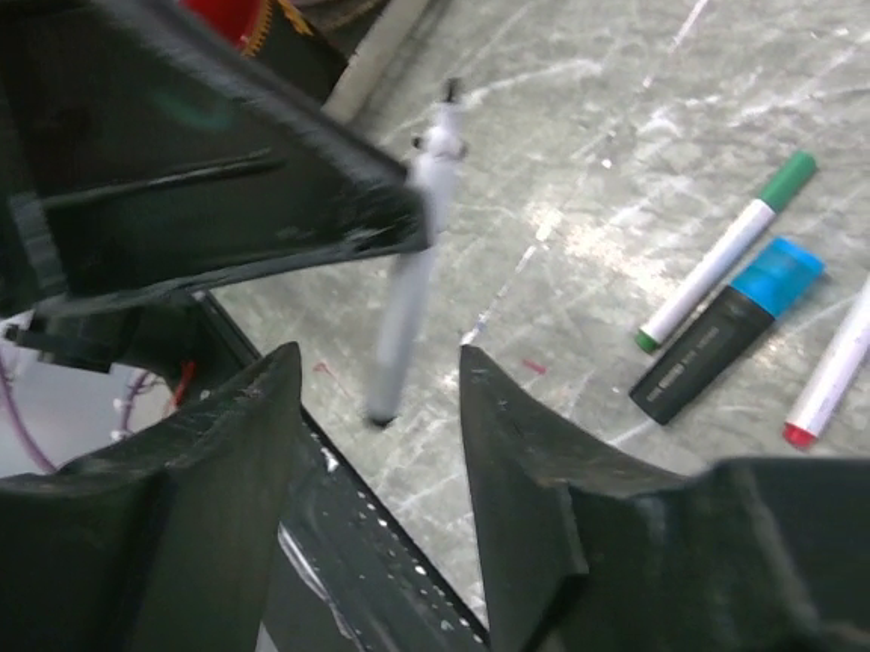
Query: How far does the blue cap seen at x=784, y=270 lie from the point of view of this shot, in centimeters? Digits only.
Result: 27.4
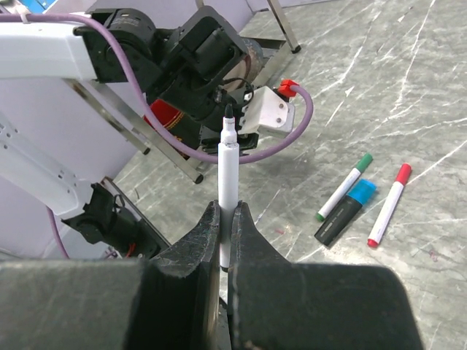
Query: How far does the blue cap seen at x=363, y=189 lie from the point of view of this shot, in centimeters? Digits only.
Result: 38.6
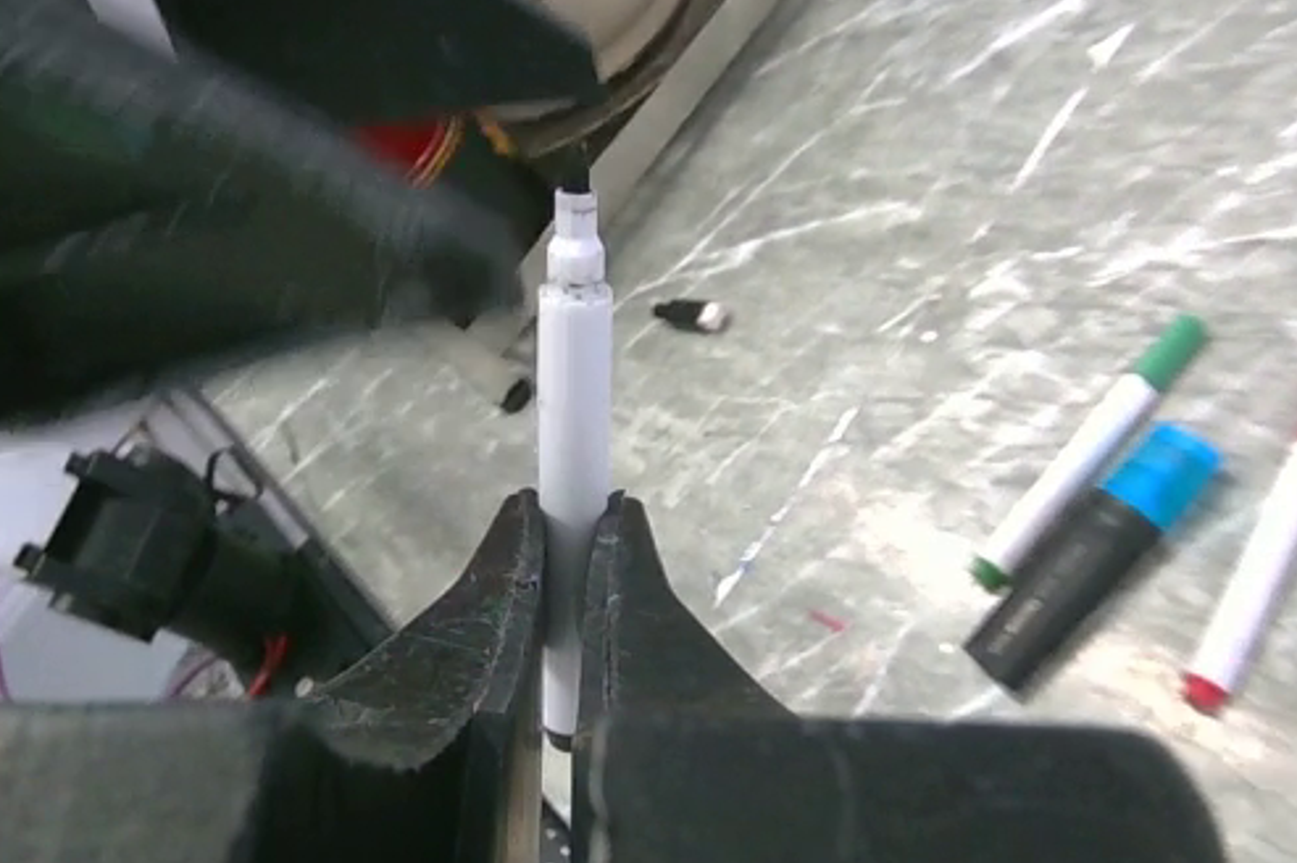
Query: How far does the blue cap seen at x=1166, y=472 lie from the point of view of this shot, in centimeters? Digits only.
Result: 34.5
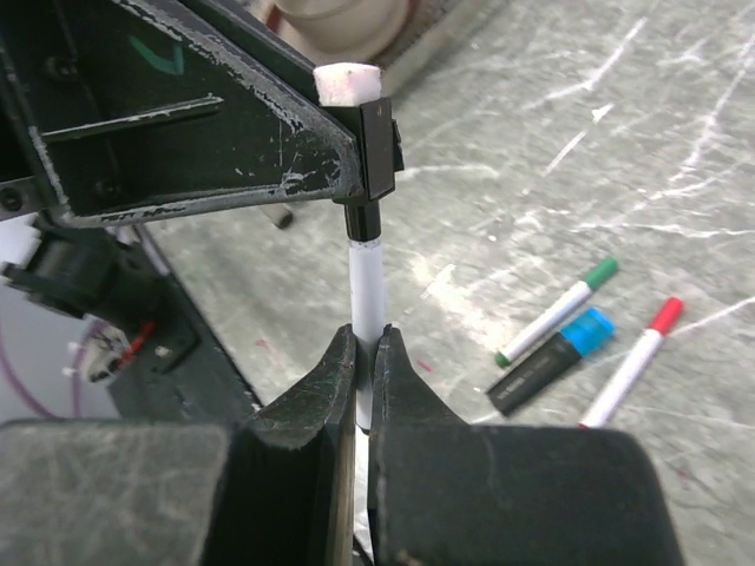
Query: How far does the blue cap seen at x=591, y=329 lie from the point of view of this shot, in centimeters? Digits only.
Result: 34.3
